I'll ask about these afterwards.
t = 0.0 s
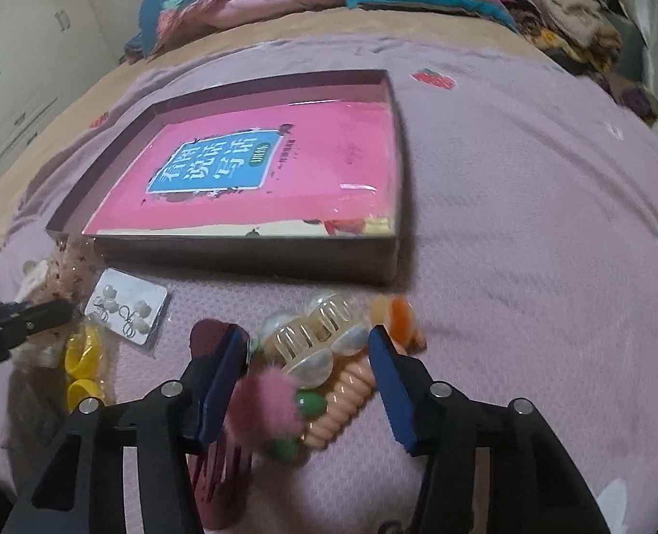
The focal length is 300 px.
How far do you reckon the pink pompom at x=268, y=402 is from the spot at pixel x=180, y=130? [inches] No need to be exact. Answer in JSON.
{"value_in": 13}
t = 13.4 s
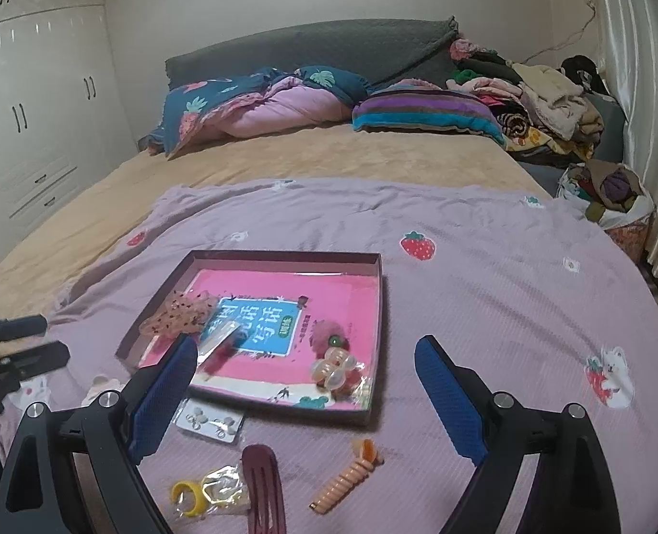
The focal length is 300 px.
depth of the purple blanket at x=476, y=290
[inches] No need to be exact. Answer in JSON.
{"value_in": 14}
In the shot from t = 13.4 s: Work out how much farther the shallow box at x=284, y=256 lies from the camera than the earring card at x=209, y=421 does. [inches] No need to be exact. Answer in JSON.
{"value_in": 7}
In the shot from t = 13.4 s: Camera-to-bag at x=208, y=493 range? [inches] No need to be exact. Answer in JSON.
{"value_in": 7}
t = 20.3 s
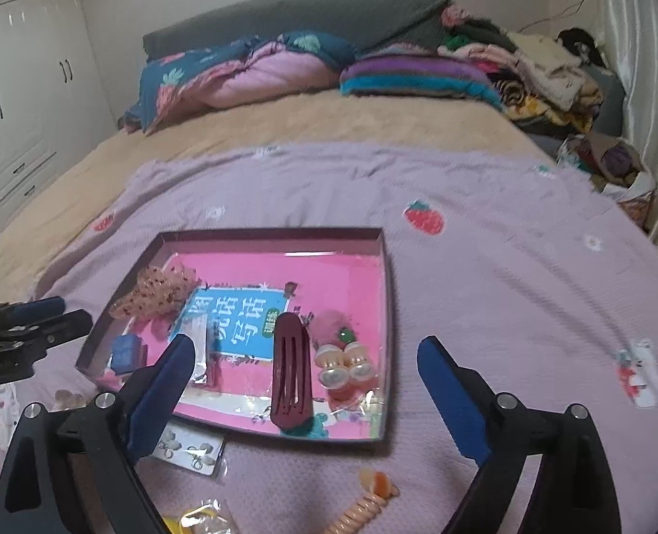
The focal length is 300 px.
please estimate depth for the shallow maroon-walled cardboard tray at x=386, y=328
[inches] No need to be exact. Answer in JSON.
{"value_in": 9}
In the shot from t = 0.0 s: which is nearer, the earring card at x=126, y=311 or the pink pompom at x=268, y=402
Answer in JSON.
{"value": "pink pompom"}
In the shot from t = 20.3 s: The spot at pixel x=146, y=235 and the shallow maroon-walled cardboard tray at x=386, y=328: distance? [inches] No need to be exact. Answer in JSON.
{"value_in": 15}
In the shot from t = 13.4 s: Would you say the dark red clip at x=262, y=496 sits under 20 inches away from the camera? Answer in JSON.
{"value": true}
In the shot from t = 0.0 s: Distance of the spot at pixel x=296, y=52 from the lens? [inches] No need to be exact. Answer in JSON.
{"value_in": 16}
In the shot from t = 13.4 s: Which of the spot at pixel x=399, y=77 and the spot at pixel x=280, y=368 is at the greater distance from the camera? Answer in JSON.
{"value": "spot at pixel x=399, y=77"}
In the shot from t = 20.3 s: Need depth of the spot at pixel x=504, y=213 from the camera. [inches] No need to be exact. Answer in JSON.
{"value_in": 15}
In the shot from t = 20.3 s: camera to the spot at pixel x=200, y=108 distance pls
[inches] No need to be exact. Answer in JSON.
{"value_in": 42}
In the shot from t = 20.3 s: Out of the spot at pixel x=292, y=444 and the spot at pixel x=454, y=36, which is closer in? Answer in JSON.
{"value": "spot at pixel x=292, y=444"}
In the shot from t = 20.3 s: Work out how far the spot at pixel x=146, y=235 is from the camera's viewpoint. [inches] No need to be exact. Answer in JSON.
{"value_in": 16}
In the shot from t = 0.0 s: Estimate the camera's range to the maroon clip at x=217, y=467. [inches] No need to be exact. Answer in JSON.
{"value_in": 4}
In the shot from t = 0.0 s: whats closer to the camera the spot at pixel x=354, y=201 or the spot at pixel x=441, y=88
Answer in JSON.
{"value": "spot at pixel x=354, y=201"}
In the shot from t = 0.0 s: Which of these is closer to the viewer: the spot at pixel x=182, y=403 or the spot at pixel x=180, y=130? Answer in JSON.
{"value": "spot at pixel x=182, y=403"}
